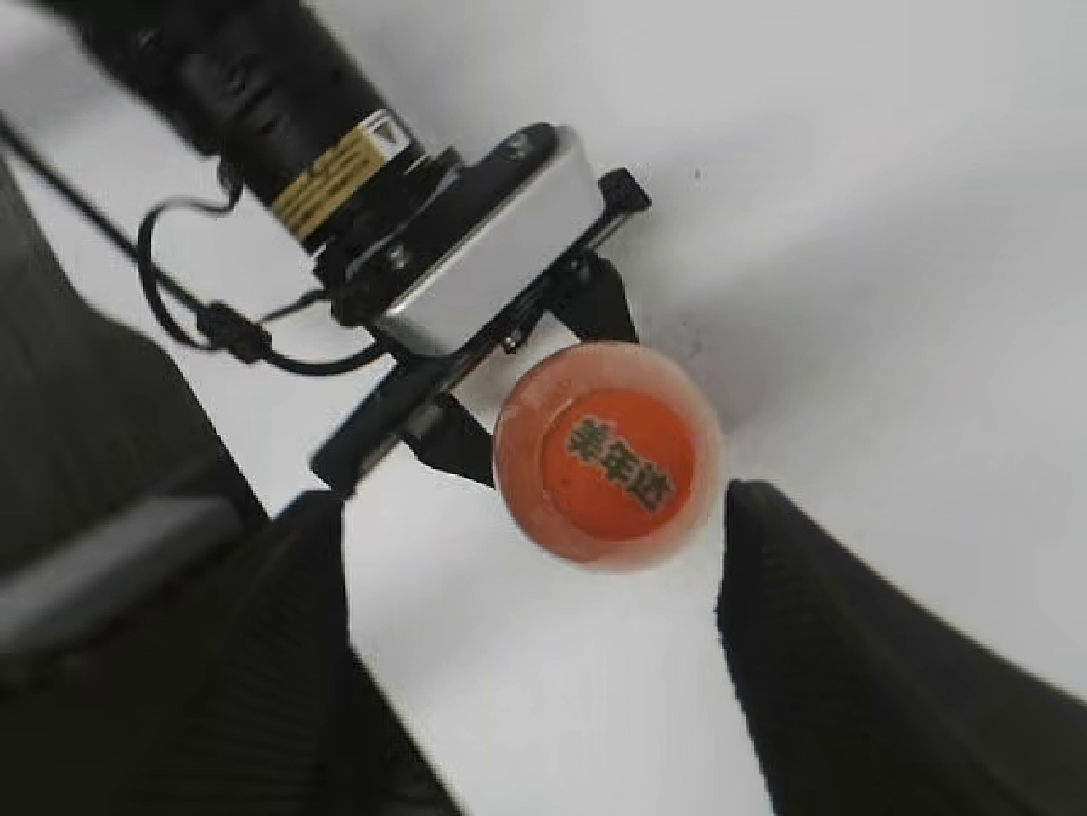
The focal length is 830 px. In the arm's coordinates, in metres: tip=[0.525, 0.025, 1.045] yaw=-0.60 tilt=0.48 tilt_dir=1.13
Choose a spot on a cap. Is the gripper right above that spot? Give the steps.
Cap: at (612, 449)
Going straight down, the gripper lands at: (552, 516)
Offset right in the picture ≈ 0.012 m
Offset up in the picture ≈ 0.013 m
Picture right, in the arm's axes = (cos(yaw), sin(yaw)) = (cos(-0.60), sin(-0.60)) = (0.825, -0.565)
Picture up, in the arm's axes = (-sin(yaw), cos(yaw)) = (0.565, 0.825)
Move = offset right · picture right + offset up · picture up = 0.012 · (0.825, -0.565) + 0.013 · (0.565, 0.825) = (0.017, 0.004) m
Target = tip + move = (0.525, 0.025) + (0.017, 0.004) = (0.542, 0.029) m
Length of the move = √(0.017² + 0.004²) = 0.017 m
Lined up (within 0.02 m)? 0.017 < 0.02, so yes
